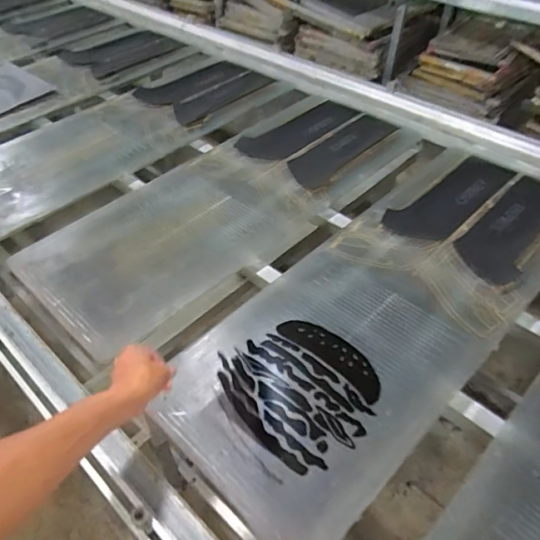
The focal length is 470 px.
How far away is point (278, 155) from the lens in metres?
1.311

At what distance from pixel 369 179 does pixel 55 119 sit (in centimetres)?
104.5

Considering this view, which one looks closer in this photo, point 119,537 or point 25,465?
point 25,465

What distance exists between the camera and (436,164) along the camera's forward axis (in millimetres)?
1270

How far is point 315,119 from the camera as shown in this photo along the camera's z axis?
1433 mm

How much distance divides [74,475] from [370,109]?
1.436 m

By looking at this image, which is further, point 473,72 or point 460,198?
point 473,72

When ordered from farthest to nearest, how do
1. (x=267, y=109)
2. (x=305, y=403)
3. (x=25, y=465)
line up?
(x=267, y=109)
(x=305, y=403)
(x=25, y=465)

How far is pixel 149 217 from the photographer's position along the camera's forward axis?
1123mm

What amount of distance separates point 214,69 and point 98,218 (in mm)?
885

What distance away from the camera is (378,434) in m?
0.754

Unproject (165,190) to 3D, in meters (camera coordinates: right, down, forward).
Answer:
(-0.272, -0.205, 1.204)

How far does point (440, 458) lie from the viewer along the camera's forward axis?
149.4 centimetres

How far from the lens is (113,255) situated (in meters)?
1.031

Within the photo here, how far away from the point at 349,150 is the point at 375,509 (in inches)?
41.31

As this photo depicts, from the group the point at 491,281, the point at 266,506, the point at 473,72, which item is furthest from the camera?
the point at 473,72

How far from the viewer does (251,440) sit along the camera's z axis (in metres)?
0.743

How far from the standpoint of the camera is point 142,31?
200.4 cm

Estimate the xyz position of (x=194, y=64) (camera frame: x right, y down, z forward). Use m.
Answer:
(-0.286, -0.760, 1.769)

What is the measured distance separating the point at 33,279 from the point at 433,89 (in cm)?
215.2

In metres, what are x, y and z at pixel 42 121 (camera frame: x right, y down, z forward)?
(-0.743, -0.484, 1.498)

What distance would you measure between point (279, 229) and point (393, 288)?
289mm

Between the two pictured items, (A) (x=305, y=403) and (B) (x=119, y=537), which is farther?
(B) (x=119, y=537)
